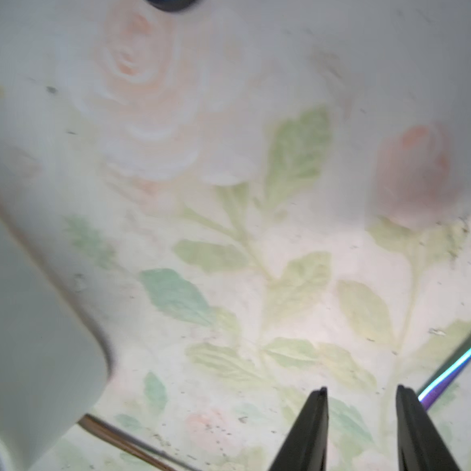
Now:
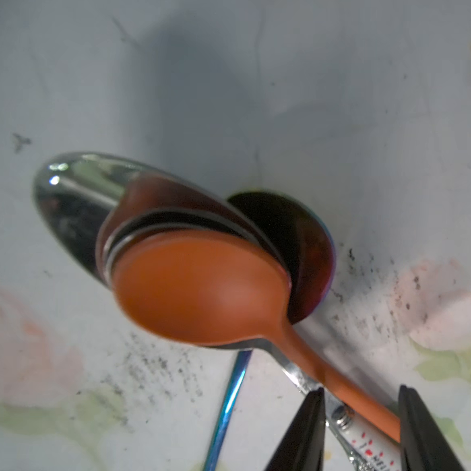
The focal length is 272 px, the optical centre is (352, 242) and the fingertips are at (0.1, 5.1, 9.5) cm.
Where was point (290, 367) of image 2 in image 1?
out of view
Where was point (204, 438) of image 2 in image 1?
out of view
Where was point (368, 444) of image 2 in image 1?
out of view
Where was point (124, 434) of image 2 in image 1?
[447, 269]
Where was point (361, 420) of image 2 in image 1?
out of view
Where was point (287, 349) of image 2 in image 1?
out of view
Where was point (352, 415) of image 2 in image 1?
out of view
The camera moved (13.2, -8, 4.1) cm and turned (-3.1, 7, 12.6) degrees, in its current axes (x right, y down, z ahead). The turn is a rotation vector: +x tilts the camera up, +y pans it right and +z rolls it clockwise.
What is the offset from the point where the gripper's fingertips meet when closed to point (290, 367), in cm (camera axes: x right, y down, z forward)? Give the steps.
Same point in image 1: out of view, so can't triangulate
Estimated depth ≈ 10.0 cm
Right of the camera ≈ -2.3 cm
Down from the camera ≈ 4.3 cm
Offset = (right, down, depth) - fingertips = (-2.3, 4.3, 10.0) - (0.1, 5.1, 9.5) = (-2.4, -0.8, 0.5) cm
Would the fingertips close on that exact spot? maybe
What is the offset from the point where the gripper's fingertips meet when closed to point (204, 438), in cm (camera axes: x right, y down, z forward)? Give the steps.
Same point in image 1: out of view, so can't triangulate
Estimated depth ≈ 12.0 cm
Right of the camera ≈ -6.6 cm
Down from the camera ≈ 8.1 cm
Offset = (right, down, depth) - fingertips = (-6.6, 8.1, 12.0) - (0.1, 5.1, 9.5) = (-6.7, 3.0, 2.5) cm
Would the fingertips close on that exact spot? no
